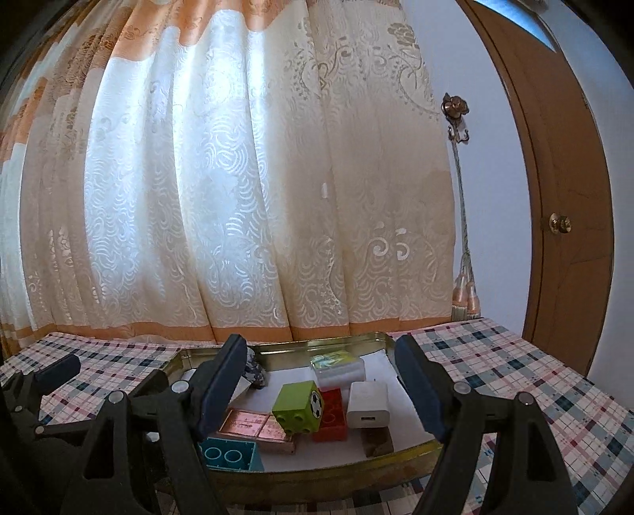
- sensor-to-pixel (440, 222) distance (inches): 14.6
- pixel (354, 460) vs pixel (371, 109) closest: pixel (354, 460)
- shallower of pixel (424, 219) and pixel (518, 247): pixel (424, 219)
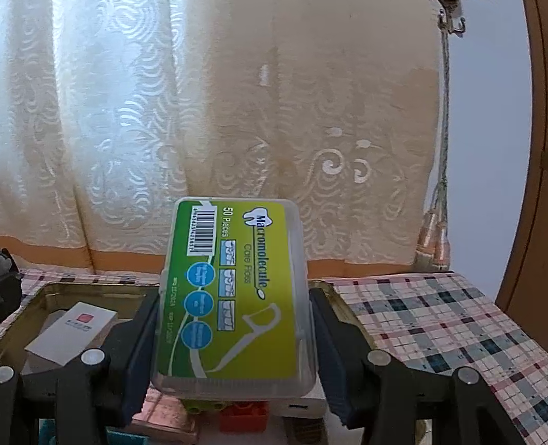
- sensor-to-pixel (42, 327) distance (inches): 9.1
- pixel (81, 130) vs pixel (92, 247) closest: pixel (81, 130)
- shallower of pixel (309, 182) and pixel (254, 6): pixel (254, 6)
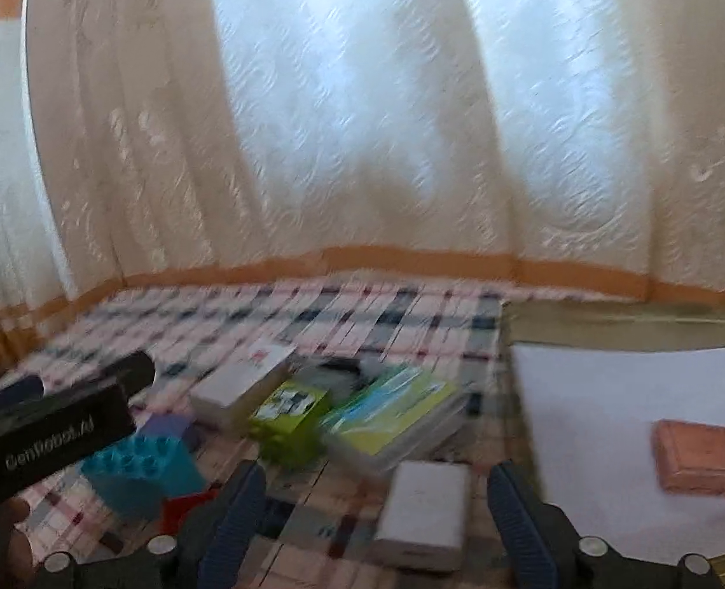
- sensor-to-pixel (202, 532) distance (inches): 2.8
- pixel (442, 320) vs pixel (639, 434) closest: pixel (639, 434)
- shallower of pixel (173, 86) and pixel (652, 416): pixel (652, 416)
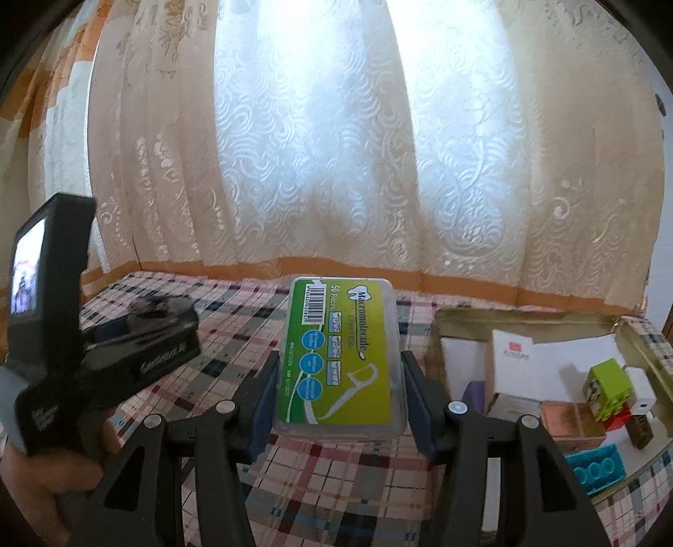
- sensor-to-pixel (307, 186) distance (inches): 13.5
- pixel (389, 194) vs pixel (440, 282) closest: pixel (389, 194)
- shallower of pixel (448, 228) and pixel (313, 431): pixel (313, 431)
